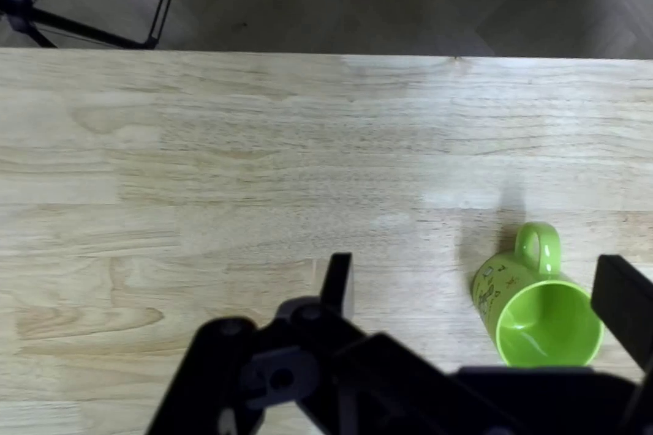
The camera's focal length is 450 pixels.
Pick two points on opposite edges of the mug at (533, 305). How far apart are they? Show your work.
True size ~ 8.3 cm
Edges: (487, 329), (575, 284)
Apparent size = sqrt((575 - 487)**2 + (329 - 284)**2) = 99 px
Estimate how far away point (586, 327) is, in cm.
36.6
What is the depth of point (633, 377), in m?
0.468
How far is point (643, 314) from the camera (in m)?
0.130
